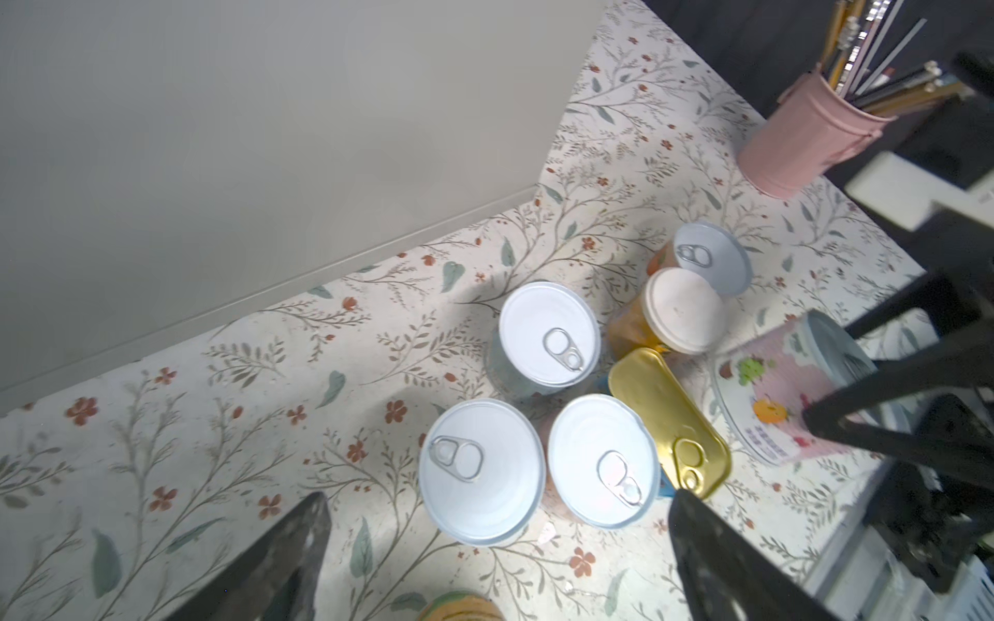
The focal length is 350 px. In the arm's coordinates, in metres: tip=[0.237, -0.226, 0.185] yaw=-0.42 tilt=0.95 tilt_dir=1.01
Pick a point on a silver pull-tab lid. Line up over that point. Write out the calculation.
Silver pull-tab lid: pixel (557, 341)
Spot straight below the gripper: (455, 507)
Error right in the picture ~ 0.068 m
Error up in the picture ~ 0.096 m
Picture right, in the arm's axes = (cos(yaw), sin(yaw)) = (cos(-0.42), sin(-0.42)) = (0.913, -0.408)
Picture up, in the arm's axes = (-sin(yaw), cos(yaw)) = (0.408, 0.913)
Move = error right * picture right + error up * picture up = 0.068 * (0.913, -0.408) + 0.096 * (0.408, 0.913) = (0.101, 0.060) m
New position = tip + move = (0.237, -0.226) + (0.101, 0.060) = (0.338, -0.166) m
Distance to move = sqrt(0.101**2 + 0.060**2) = 0.117 m
Lined up to begin with (within 0.02 m)? 0.117 >= 0.02, so no
